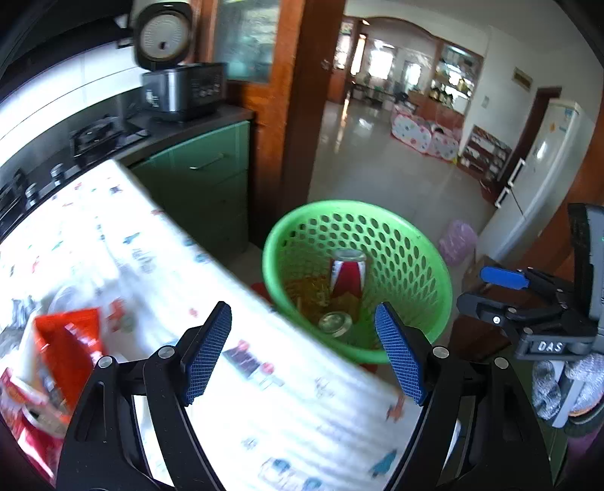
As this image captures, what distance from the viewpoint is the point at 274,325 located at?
0.206m

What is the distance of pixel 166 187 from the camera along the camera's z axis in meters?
0.605

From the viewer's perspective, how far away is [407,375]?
0.072 meters

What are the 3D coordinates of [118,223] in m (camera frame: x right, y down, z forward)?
(-0.271, -0.029, 0.260)

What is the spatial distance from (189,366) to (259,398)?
0.123 metres

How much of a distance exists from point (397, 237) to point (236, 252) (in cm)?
90.1

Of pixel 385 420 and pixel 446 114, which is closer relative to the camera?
pixel 385 420

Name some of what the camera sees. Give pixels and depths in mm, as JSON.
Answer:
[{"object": "green perforated basket", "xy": [430, 261], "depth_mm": 337}, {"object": "rice cooker", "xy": [174, 87], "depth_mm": 492}, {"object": "red can", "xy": [347, 274], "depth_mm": 392}, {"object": "yellow wrapper", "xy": [308, 291], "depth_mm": 451}, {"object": "greenish can", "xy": [335, 323], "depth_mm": 373}, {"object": "green cabinet", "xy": [211, 181], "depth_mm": 763}]

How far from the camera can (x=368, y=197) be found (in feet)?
6.071

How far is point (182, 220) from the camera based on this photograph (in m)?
0.729

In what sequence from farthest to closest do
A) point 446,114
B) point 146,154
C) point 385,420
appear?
point 446,114 → point 146,154 → point 385,420

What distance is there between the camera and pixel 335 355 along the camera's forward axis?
19.3cm

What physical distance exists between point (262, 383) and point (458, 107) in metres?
4.710

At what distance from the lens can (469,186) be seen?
8.463 ft

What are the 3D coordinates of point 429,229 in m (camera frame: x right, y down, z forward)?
(1.008, -0.119, 1.685)

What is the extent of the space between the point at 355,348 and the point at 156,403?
0.202 m

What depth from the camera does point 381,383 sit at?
6.95 inches

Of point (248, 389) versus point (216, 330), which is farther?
point (248, 389)
